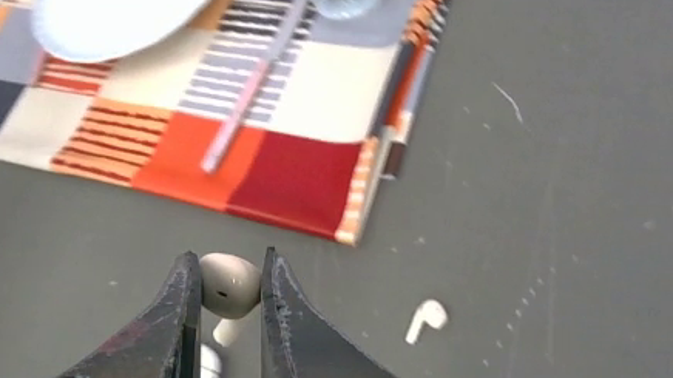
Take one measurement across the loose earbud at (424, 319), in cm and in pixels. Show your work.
Actual span: about 2.9 cm
Edges: (406, 330), (445, 307)
Span in the image = sqrt((445 - 406)^2 + (330 - 307)^2) = 45 px
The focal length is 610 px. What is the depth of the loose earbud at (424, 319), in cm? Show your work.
Depth = focal length * actual span / span in the image = 610 * 2.9 / 45 = 39.3 cm
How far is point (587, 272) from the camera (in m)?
0.385
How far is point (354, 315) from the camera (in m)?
0.413
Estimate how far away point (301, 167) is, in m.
0.477
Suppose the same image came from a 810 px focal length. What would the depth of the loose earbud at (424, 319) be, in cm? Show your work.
Depth = focal length * actual span / span in the image = 810 * 2.9 / 45 = 52.2 cm
